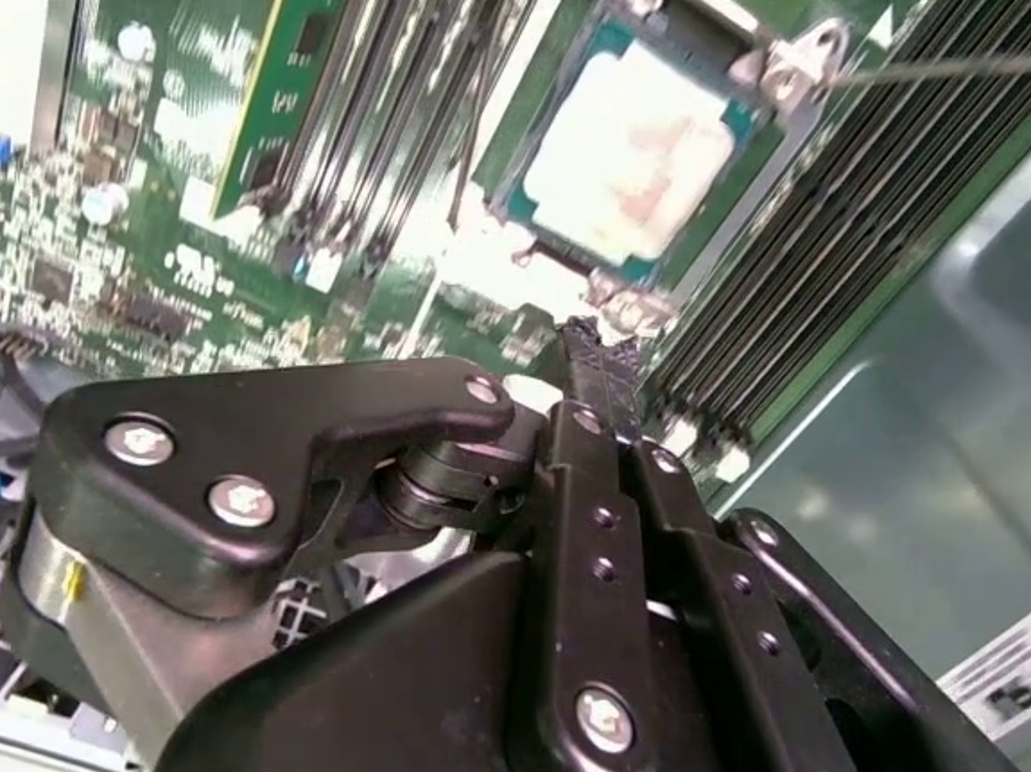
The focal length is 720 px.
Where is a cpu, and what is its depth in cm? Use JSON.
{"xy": [642, 145], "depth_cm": 17.8}
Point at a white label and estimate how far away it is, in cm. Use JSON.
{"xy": [1013, 663], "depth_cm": 13.4}
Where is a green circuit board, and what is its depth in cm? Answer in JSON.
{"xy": [169, 269], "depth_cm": 21.0}
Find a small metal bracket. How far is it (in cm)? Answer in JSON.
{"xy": [786, 63], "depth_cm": 17.0}
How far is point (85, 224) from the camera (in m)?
0.203
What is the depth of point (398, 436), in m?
0.099
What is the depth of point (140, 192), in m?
0.197
